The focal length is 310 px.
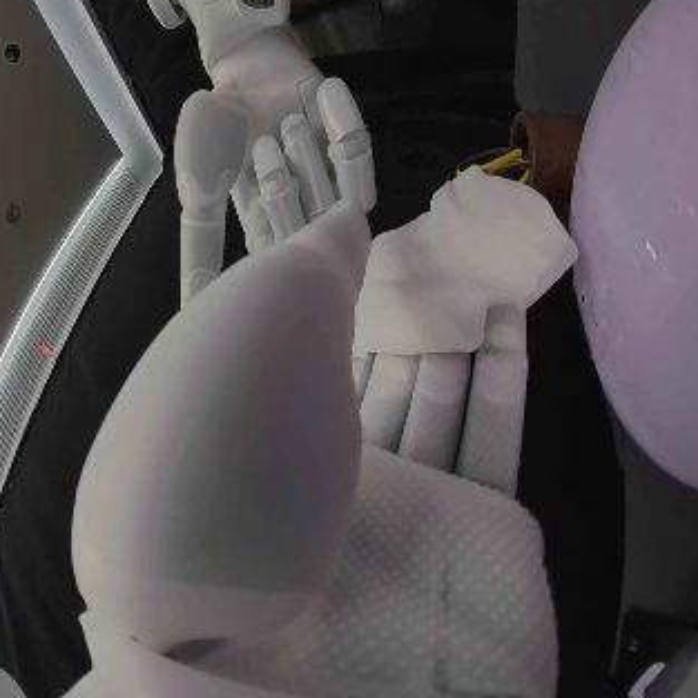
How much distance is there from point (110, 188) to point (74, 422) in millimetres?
853

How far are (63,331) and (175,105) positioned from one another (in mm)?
976

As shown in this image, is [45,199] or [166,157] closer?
[45,199]

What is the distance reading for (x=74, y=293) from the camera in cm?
90.2

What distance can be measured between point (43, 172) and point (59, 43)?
48.3 cm

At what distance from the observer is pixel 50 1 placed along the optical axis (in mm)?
454

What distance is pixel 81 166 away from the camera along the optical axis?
842 mm

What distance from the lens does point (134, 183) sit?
1.097 metres

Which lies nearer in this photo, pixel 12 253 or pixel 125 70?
pixel 12 253

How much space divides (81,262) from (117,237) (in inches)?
7.90

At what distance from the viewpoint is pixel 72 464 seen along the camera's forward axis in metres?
0.689

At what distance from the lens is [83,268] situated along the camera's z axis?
0.925m

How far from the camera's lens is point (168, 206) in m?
1.080

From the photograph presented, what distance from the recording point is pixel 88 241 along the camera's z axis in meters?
0.928

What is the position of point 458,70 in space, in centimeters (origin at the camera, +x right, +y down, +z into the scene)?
(38.8, -67.6, 77.6)

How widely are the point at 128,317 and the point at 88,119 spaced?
0.792 m

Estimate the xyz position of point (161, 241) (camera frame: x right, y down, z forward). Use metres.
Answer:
(-0.726, -0.324, 0.993)

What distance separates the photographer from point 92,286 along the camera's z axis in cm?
97.2

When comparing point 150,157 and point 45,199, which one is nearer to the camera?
point 45,199

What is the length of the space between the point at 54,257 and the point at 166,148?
758mm

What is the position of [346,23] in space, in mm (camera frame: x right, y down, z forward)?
(40, -845, 765)
